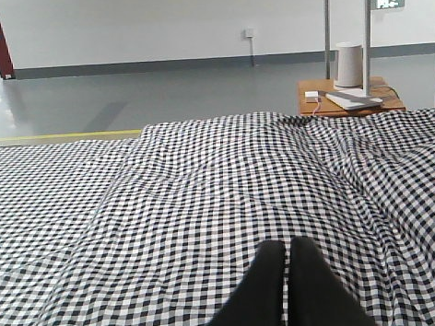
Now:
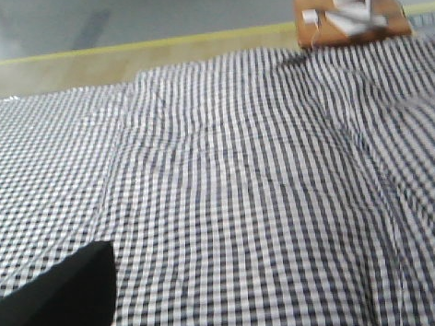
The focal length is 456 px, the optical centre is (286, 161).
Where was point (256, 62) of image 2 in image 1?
[259, 119]
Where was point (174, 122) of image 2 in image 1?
[174, 162]
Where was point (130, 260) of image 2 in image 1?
[111, 265]
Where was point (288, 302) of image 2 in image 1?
hidden
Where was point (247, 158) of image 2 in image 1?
[242, 187]
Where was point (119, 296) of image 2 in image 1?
[93, 291]
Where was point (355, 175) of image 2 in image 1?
[348, 208]
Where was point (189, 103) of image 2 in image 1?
[191, 149]
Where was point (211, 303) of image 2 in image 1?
[190, 298]
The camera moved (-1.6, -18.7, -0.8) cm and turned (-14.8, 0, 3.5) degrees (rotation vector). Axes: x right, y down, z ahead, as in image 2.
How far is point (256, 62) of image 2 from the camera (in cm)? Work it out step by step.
In image 1: (259, 119)
Lens distortion: small
With the camera's turn undone = (259, 119) rotated by (14.8, 0, -3.5) degrees = (251, -4)
Parallax in y = -4 − 62 = -66 px
Pixels from centre = -4 − 161 = -165 px
Depth = (focal length × move down − pixels from centre × move ahead) ÷ parallax = (456 × (-18.7) − (-165) × (-0.8)) ÷ (-66) = (-8527.2 − 132) ÷ (-66) = -8659.2 ÷ (-66) = 131.2 cm
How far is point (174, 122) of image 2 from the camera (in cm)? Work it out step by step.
In image 1: (174, 162)
Lens distortion: small
With the camera's turn undone = (174, 162) rotated by (14.8, 0, -3.5) degrees = (167, 49)
Parallax in y = 49 − 122 = -73 px
Pixels from centre = 49 − 161 = -112 px
Depth = (focal length × move down − pixels from centre × move ahead) ÷ parallax = (456 × (-18.7) − (-112) × (-0.8)) ÷ (-73) = (-8527.2 − 89.6) ÷ (-73) = -8616.8 ÷ (-73) = 118.0 cm
